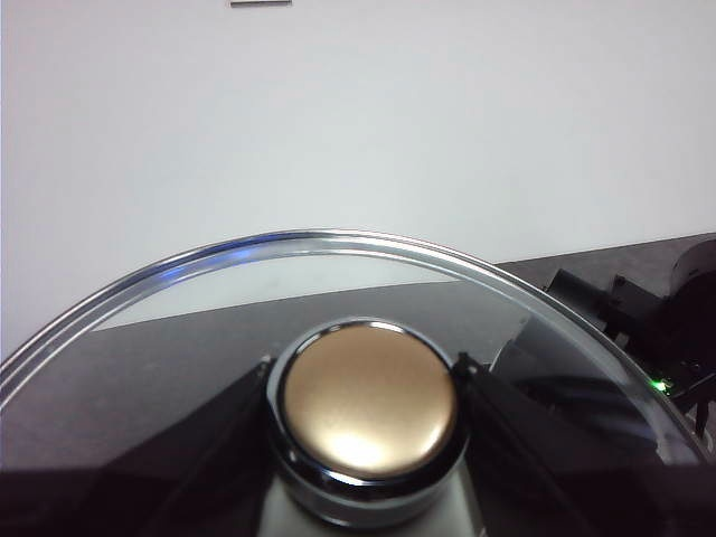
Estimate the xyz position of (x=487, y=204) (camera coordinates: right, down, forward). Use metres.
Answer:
(0.215, -0.116, 0.904)

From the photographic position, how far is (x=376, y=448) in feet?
0.307

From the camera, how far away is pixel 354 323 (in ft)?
0.374

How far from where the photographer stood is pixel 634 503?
56mm

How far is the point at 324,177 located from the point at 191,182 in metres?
0.206

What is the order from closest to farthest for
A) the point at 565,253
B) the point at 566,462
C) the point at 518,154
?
1. the point at 566,462
2. the point at 518,154
3. the point at 565,253

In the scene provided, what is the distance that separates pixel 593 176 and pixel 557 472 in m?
0.950

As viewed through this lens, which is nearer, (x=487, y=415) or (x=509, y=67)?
(x=487, y=415)

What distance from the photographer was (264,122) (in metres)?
0.770

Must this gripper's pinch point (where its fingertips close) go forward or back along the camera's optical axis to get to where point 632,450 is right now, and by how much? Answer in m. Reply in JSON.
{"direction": "forward", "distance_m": 0.070}

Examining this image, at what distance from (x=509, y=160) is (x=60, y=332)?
2.618 feet

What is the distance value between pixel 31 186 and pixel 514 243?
0.791 meters

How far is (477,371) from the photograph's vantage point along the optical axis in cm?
11.6

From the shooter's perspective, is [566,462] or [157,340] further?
[157,340]

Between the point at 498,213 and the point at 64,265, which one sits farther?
the point at 498,213

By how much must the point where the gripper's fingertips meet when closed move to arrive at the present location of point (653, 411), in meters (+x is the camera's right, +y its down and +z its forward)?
(0.116, 0.030, 0.073)

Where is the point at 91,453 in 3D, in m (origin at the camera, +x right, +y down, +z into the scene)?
(-0.291, 0.195, 0.540)

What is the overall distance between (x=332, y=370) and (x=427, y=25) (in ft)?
2.521

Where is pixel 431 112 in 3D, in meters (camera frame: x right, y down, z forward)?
(0.104, -0.252, 0.815)

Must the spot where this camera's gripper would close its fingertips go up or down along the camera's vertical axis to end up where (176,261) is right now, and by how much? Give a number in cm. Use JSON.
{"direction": "up", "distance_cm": 3.1}

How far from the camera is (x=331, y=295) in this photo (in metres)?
0.788

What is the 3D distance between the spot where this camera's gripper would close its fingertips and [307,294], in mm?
658

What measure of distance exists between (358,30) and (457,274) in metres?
0.606

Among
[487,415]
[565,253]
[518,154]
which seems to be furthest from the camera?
[565,253]

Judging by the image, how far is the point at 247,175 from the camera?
796 millimetres

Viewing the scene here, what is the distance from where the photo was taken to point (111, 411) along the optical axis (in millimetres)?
600

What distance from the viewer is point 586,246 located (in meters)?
0.987
